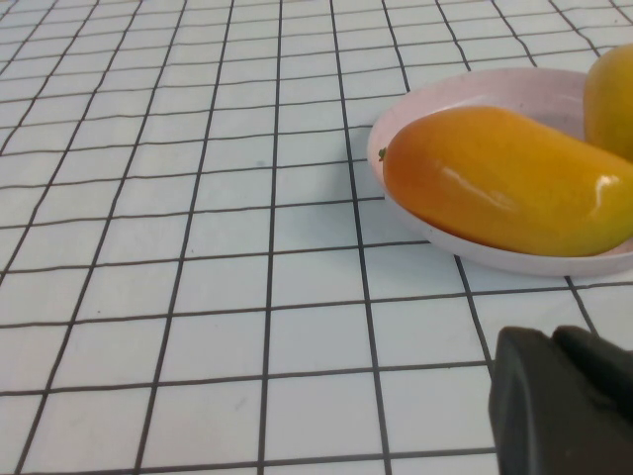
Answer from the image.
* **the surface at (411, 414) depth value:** 23.7 cm
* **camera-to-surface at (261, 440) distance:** 23.4 cm
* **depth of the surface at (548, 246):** 26.5 cm
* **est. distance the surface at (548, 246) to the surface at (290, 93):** 23.5 cm
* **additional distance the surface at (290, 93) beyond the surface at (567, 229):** 17.3 cm
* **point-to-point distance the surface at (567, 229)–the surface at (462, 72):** 20.9 cm
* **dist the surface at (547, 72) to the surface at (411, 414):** 25.3 cm
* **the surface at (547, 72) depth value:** 38.2 cm
